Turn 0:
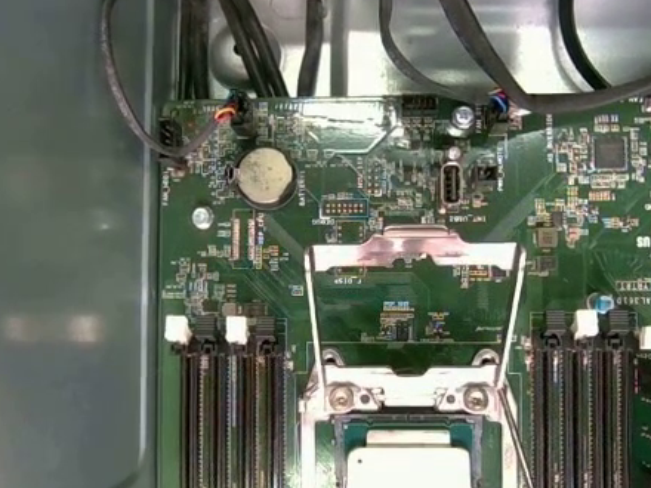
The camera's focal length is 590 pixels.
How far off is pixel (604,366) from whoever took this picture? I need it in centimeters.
19.2 cm
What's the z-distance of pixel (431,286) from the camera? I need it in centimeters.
20.6 cm
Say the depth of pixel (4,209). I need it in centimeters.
13.7 cm
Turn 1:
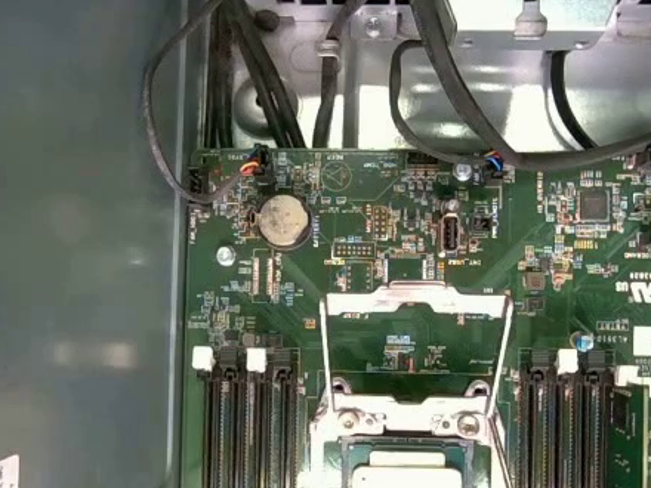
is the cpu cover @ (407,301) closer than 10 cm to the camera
No
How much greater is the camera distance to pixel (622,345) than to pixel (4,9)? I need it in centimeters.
8.6 cm
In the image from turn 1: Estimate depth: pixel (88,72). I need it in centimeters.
17.2 cm
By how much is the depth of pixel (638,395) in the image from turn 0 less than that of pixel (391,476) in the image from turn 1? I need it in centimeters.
3.2 cm
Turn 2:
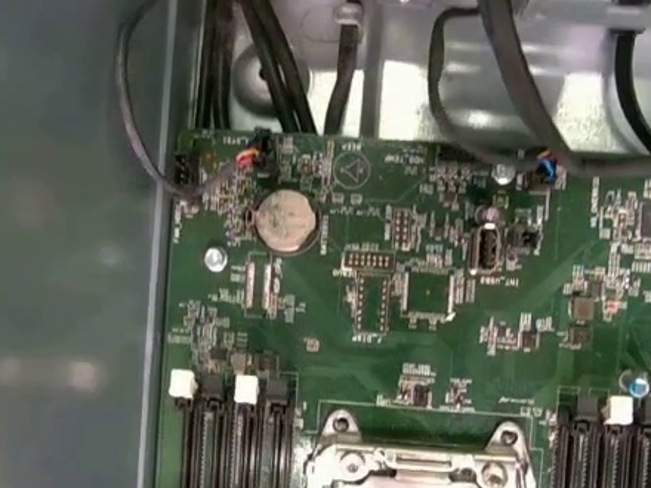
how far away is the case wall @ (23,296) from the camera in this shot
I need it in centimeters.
12.8 cm
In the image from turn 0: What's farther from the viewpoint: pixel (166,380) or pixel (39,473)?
Pixel (166,380)
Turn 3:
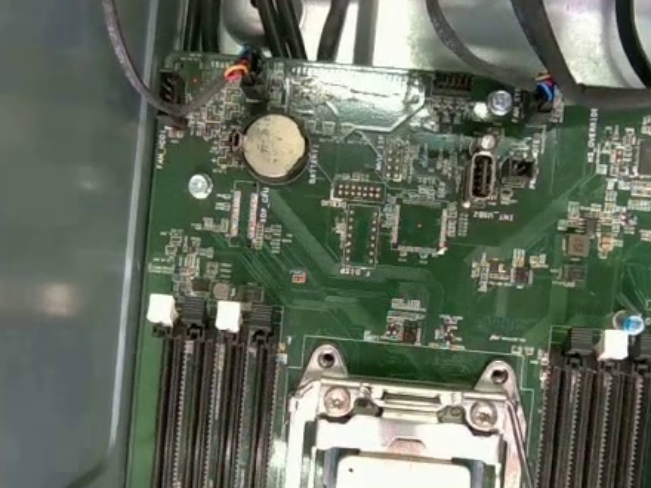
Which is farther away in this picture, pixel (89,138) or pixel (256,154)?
Pixel (256,154)
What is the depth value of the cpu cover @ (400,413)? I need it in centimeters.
17.9 cm
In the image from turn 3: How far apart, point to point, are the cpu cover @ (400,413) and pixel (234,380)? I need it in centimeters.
5.4 cm
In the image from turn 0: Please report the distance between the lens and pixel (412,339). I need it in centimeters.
20.5 cm
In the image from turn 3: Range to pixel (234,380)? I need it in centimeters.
18.8 cm
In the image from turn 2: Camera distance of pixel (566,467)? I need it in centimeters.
18.1 cm
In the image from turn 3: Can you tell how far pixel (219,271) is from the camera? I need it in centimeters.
19.4 cm
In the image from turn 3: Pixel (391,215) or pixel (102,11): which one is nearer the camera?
Pixel (102,11)
